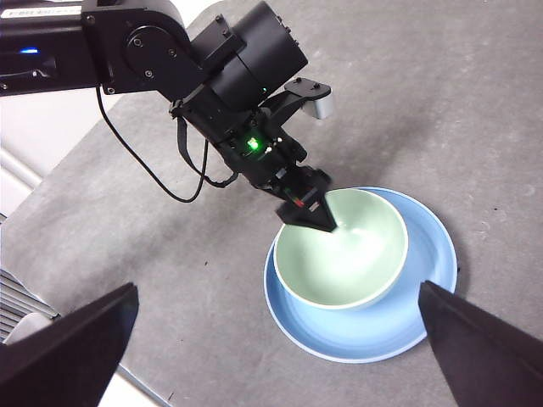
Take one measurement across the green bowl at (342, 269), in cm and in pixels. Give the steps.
Physical size ≈ 13.3 cm
Edge pixels: (290, 292), (398, 212)
Apparent size = √((398 − 290)² + (292 − 212)²) = 134 px
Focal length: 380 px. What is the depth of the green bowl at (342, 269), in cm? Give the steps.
Distance = focal length × physical size ÷ apparent size = 380 × 13.3 ÷ 134 = 37.7 cm
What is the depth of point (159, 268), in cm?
52.7
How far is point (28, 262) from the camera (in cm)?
64.0
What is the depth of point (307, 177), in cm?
35.4
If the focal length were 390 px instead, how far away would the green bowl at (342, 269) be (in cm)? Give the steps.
Distance = focal length × physical size ÷ apparent size = 390 × 13.3 ÷ 134 = 38.7 cm
